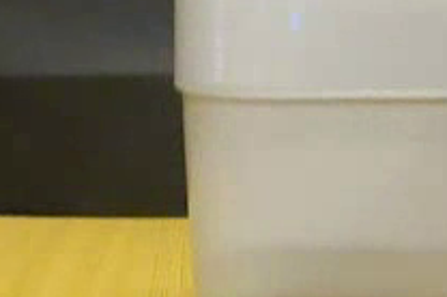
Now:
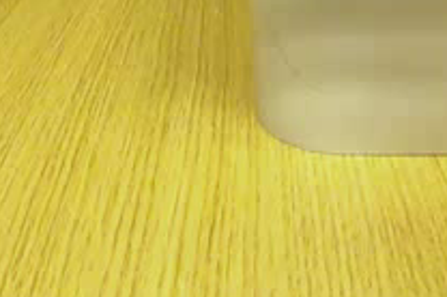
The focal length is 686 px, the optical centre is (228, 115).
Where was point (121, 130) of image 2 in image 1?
out of view
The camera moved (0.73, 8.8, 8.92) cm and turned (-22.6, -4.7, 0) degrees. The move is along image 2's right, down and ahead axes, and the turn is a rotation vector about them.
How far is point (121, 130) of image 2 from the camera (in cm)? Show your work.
Same point in image 1: out of view, so can't triangulate
Estimated depth ≈ 26.6 cm
